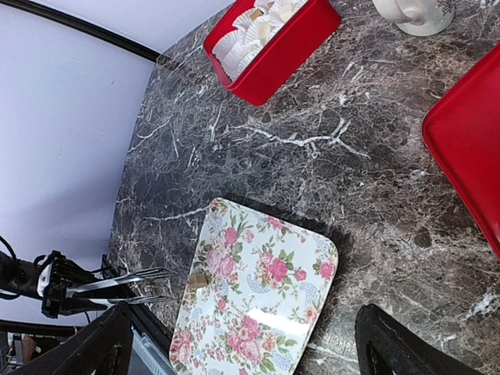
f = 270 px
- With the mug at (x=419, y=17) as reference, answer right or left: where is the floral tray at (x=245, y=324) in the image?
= left
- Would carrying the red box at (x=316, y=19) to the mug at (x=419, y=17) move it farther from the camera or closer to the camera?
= closer
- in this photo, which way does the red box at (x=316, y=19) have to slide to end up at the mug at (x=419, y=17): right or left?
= right
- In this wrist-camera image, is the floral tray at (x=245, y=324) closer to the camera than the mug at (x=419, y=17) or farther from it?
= farther
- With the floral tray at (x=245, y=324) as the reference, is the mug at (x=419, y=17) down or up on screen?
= up
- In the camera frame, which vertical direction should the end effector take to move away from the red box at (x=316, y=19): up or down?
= down
